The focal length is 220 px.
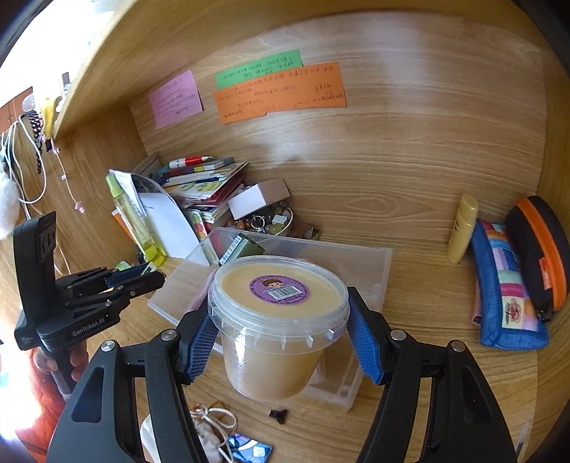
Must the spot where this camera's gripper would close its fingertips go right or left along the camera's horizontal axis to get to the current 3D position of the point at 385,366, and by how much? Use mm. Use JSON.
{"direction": "right", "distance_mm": 35}

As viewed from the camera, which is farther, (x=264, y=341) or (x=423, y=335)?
(x=423, y=335)

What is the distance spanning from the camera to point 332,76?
22.0 centimetres

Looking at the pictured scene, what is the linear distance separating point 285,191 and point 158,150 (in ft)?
1.069

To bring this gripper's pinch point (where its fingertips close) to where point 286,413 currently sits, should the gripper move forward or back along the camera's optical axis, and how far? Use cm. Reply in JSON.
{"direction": "forward", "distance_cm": 4.1}

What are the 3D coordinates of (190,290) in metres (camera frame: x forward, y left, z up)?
(0.293, 0.132, -0.078)

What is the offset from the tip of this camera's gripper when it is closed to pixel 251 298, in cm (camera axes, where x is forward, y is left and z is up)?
(-3.6, 1.4, 1.0)

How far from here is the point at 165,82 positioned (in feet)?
0.985

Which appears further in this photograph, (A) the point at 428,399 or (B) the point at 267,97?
(B) the point at 267,97

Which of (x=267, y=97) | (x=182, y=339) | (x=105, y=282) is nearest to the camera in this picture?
(x=182, y=339)

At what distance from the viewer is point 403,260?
0.293 m

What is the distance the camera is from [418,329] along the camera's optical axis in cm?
20.6

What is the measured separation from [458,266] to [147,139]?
66.6 cm

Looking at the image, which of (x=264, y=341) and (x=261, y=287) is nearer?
(x=264, y=341)

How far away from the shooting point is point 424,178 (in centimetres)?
25.3

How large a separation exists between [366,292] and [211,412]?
0.788 feet

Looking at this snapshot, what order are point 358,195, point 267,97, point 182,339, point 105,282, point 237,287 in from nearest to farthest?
point 182,339
point 237,287
point 105,282
point 267,97
point 358,195

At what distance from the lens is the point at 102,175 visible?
34.9 cm

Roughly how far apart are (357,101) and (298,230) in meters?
0.236

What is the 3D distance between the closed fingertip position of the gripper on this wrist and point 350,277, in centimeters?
16.2

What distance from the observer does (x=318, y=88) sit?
0.784 feet

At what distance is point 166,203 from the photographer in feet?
1.025

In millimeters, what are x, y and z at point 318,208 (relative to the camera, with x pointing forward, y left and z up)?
(362, -61, 46)

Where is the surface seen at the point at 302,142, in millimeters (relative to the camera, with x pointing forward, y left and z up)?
(301, -31, 138)

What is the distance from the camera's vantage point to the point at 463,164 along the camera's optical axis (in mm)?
209

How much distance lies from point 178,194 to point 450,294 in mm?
423

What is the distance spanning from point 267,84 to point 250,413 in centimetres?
41.0
